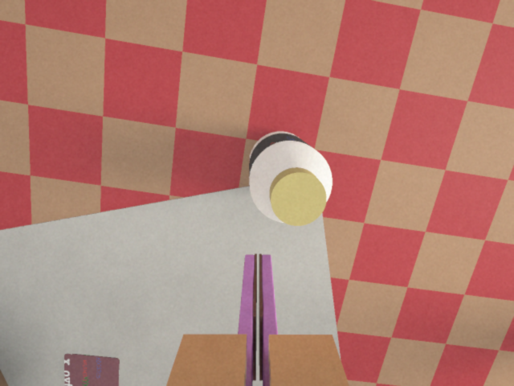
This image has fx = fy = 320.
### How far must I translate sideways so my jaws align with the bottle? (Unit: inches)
right by 0.6

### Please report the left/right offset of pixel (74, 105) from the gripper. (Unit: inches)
left by 5.8

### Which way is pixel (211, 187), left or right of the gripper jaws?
left

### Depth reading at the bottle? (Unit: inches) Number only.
6.7

